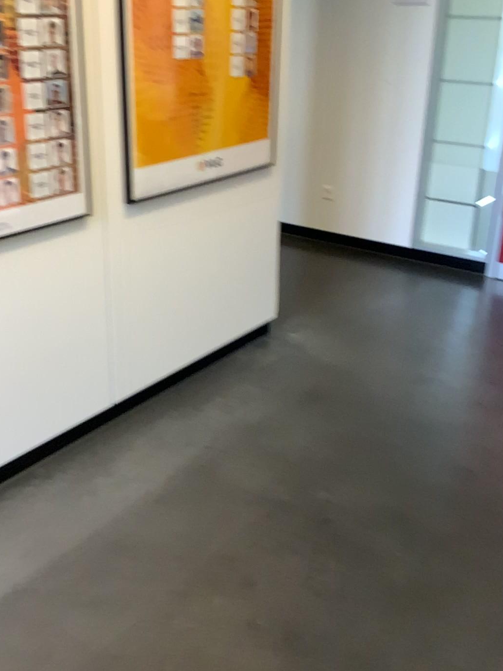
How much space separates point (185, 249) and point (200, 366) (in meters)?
0.61

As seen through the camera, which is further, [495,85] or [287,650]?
[495,85]

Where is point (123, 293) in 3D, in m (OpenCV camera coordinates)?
(-0.47, -0.15, 2.83)

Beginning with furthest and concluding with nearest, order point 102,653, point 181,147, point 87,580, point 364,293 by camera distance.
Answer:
1. point 364,293
2. point 181,147
3. point 87,580
4. point 102,653

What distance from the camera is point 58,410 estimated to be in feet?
8.85

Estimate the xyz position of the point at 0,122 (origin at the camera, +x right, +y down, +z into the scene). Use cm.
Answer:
(-72, -61, 216)

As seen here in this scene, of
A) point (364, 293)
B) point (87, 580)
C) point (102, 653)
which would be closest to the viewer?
point (102, 653)

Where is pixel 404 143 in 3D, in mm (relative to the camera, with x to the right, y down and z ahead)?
(928, -1165, 4723)

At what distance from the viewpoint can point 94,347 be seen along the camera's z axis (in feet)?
9.11

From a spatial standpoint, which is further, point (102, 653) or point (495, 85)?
point (495, 85)

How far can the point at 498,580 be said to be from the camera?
2.27 meters

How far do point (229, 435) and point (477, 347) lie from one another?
1.45 meters

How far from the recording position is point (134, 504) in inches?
100.0

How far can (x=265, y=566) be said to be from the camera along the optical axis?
2.29m

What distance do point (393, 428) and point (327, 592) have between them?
98 cm

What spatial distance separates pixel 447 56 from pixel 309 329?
6.22ft

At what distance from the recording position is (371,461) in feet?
9.31

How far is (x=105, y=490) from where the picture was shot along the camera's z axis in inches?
102

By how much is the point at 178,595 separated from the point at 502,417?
1.62m

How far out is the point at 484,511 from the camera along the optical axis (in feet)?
8.47

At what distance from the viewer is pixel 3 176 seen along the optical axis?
2.22 meters

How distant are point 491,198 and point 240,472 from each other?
2.67m
